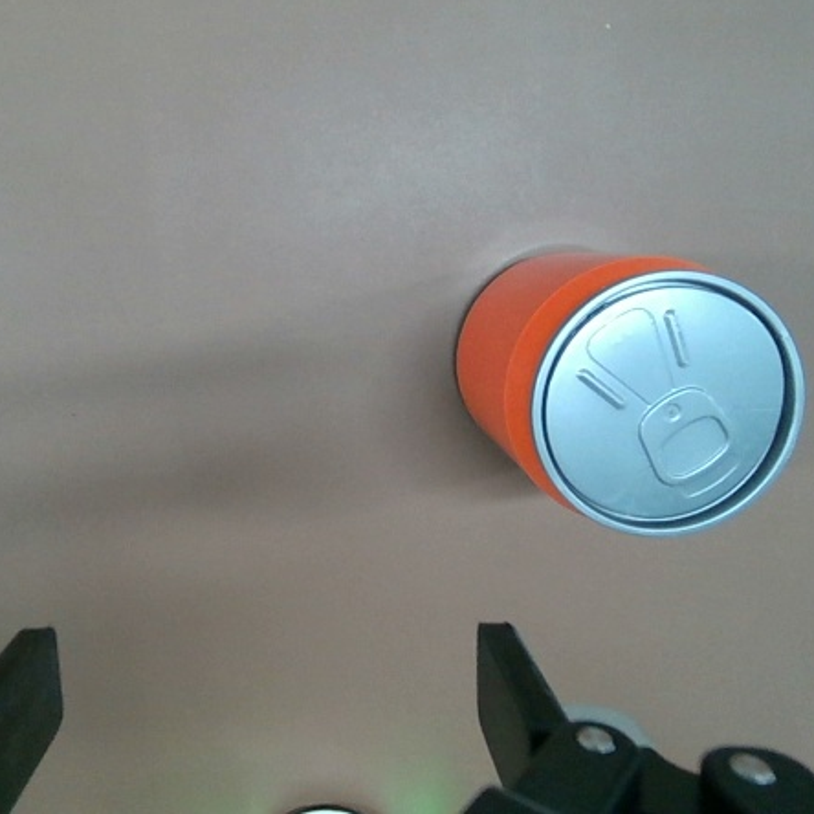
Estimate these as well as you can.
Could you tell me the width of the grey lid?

Something like 16.3 centimeters.

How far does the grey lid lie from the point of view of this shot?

Looks like 42.6 centimeters.

